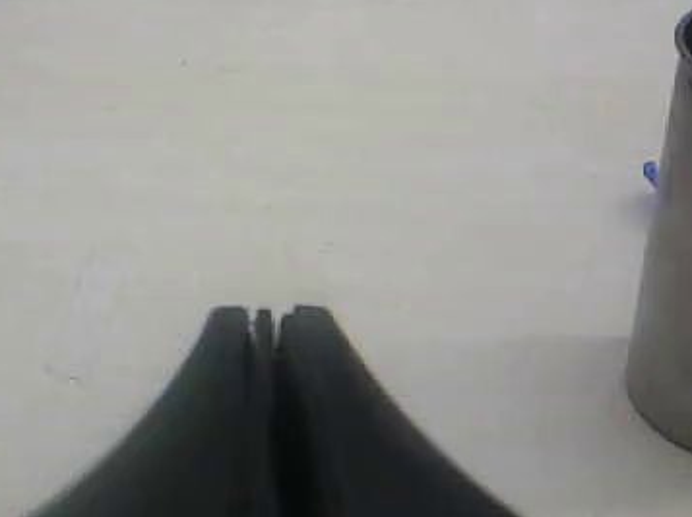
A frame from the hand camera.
Input: What is the true 3D distance from pixel 188,210 to pixel 233,395, in centimetres?
Output: 36.7 centimetres
Input: What is the true 3D distance from pixel 12,33 to pixel 582,12, in centimetres?
Output: 37.8 centimetres
Input: What is the true 3D distance from pixel 295,361 to pixel 254,270, in centimetres?
Output: 32.0 centimetres
Input: Report the depth value at pixel 233,395. Answer in centimetres.
Output: 9.2 centimetres
Input: Does the gap between the lens and pixel 188,210 exceed 30 centimetres? (yes/no)
Output: yes
Input: Are the camera and pixel 254,270 separated by more than 70 centimetres? (yes/no)
Output: no
Input: Depth of pixel 12,33 from the viewer, in centimetres?
Output: 59.7 centimetres
